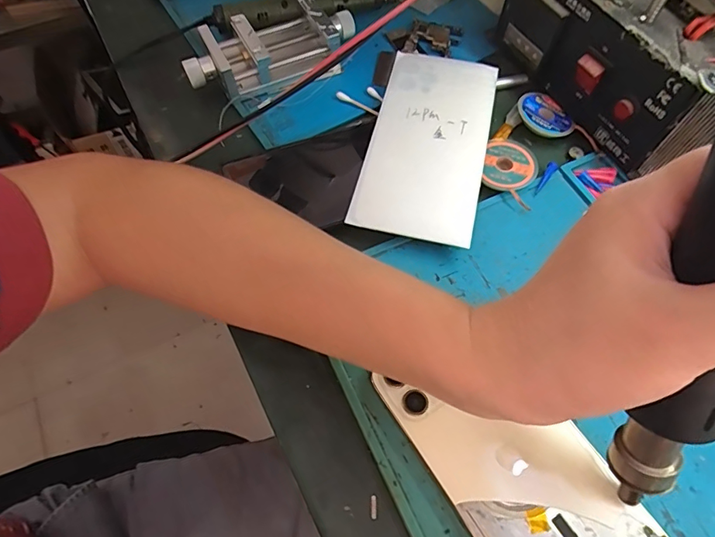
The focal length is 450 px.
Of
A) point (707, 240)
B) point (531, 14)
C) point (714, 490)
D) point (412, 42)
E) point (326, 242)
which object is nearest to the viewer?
point (707, 240)

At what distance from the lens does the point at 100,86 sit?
1139 mm

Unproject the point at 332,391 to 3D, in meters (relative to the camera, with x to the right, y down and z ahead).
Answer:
(-0.014, 0.069, 0.258)

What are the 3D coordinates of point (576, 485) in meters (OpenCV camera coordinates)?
(0.110, 0.109, 0.228)

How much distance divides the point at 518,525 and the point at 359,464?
82 mm

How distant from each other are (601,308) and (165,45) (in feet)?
1.268

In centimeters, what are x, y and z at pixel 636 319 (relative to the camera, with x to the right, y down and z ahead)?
(8.5, 1.5, 13.6)

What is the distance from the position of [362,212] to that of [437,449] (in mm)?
148

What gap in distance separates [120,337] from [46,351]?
141 mm

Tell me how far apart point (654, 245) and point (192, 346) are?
104.0 centimetres

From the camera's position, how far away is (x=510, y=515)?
222 mm

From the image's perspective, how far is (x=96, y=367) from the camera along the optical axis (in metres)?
1.017

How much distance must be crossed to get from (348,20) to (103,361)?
3.126 ft

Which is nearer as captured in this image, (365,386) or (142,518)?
(365,386)

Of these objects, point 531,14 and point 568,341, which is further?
point 531,14

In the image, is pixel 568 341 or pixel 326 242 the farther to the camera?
pixel 326 242

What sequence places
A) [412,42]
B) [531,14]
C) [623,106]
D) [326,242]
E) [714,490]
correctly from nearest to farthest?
1. [326,242]
2. [714,490]
3. [623,106]
4. [531,14]
5. [412,42]

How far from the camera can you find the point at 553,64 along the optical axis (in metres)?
0.332

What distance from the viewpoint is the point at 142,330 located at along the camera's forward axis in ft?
3.448

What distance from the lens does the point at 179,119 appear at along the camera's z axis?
1.162 ft

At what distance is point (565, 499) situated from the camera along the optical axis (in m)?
0.225

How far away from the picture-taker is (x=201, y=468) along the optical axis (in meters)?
0.450

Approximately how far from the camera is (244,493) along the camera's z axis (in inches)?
16.65
